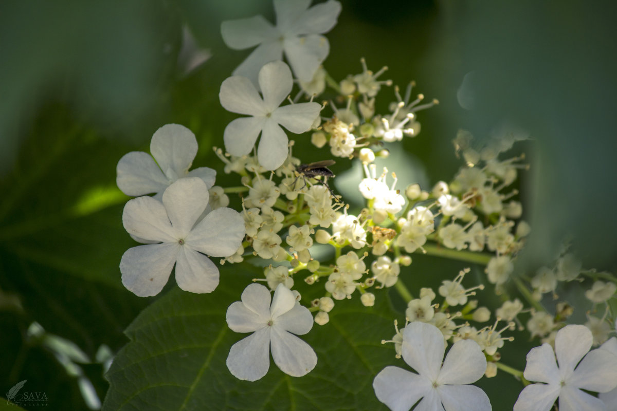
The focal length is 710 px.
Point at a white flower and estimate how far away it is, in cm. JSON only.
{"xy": [178, 240], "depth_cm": 11.9}
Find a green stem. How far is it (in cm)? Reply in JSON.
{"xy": [456, 254], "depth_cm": 13.5}
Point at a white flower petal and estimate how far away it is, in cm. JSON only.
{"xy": [218, 232], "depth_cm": 11.6}
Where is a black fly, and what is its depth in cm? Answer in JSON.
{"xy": [315, 172], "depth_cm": 11.9}
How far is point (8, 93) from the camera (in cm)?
13.9
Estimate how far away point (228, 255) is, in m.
0.116
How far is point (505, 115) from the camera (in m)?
0.078
